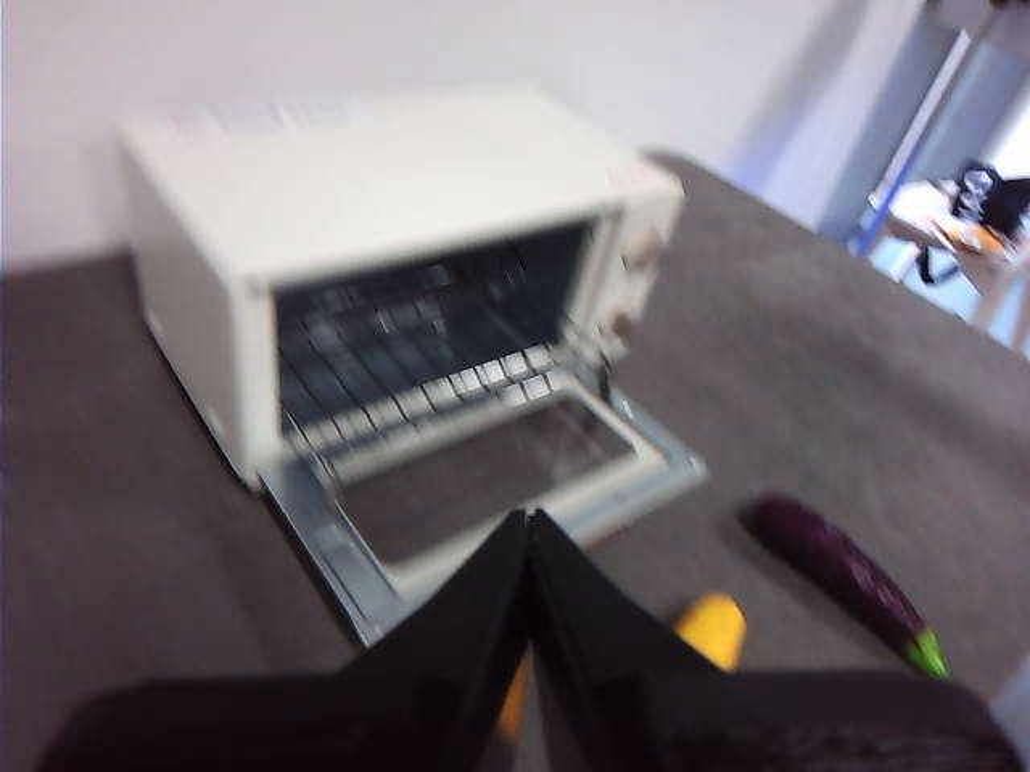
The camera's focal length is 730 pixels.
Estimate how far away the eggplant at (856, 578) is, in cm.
54.4
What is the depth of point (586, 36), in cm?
95.1
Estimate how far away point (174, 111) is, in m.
0.691
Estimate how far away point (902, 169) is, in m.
1.327
